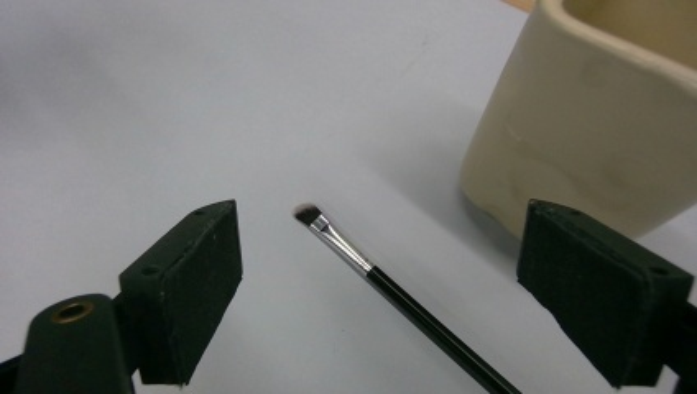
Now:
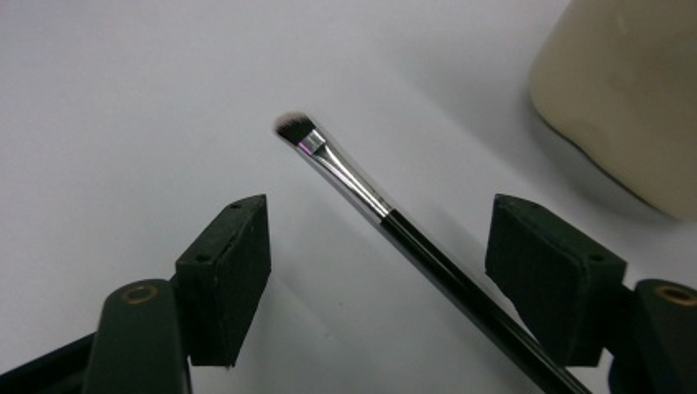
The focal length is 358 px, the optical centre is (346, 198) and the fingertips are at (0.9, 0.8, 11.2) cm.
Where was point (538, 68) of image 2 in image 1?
[463, 171]
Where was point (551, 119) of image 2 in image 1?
[476, 203]
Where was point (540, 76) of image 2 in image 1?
[464, 176]
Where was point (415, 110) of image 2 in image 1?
[387, 198]
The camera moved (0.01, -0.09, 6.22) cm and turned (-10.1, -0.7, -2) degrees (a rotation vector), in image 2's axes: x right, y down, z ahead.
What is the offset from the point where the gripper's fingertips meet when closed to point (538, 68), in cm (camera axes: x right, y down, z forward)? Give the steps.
Match in image 1: (463, 171)
Lens distortion: small
Corrected for the turn = (463, 171) rotated by (10.1, 0.7, 2) degrees = (473, 110)
Parallax in x = 473 - 538 = -65 px
Pixels from centre = 473 - 346 = 127 px
Depth = (focal length * move right - pixels from centre * move ahead) / parallax = (358 * 0.01 - 127 * 6.22) / (-65) = (3.58 - 789.94) / (-65) = -786.36 / (-65) = 12.1 cm
Right of the camera = (x - centre x) * depth / focal length = (538 - 346) * 12.1 / 358 = 6.5 cm
Down from the camera = (y - centre y) * depth / focal length = (68 - 198) * 12.1 / 358 = -4.4 cm
Offset = (right, down, depth) - fingertips = (6.5, -4.4, 12.1) - (0.9, 0.8, 11.2) = (5.6, -5.2, 0.9) cm
If I closed now, would that point be between the fingertips? no
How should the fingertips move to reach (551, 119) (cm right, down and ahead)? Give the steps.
Match in image 1: (476, 203)
Lens distortion: small
Corrected for the turn = (476, 203) rotated by (10.1, 0.7, 2) degrees = (483, 144)
Parallax in x = 483 - 551 = -68 px
Pixels from centre = 483 - 346 = 137 px
Depth = (focal length * move right - pixels from centre * move ahead) / parallax = (358 * 0.01 - 137 * 6.22) / (-68) = (3.58 - 852.14) / (-68) = -848.56 / (-68) = 12.5 cm
Right of the camera = (x - centre x) * depth / focal length = (551 - 346) * 12.5 / 358 = 7.2 cm
Down from the camera = (y - centre y) * depth / focal length = (119 - 198) * 12.5 / 358 = -2.8 cm
Offset = (right, down, depth) - fingertips = (7.2, -2.8, 12.5) - (0.9, 0.8, 11.2) = (6.3, -3.6, 1.3) cm
If I closed now, would that point be between the fingertips? no
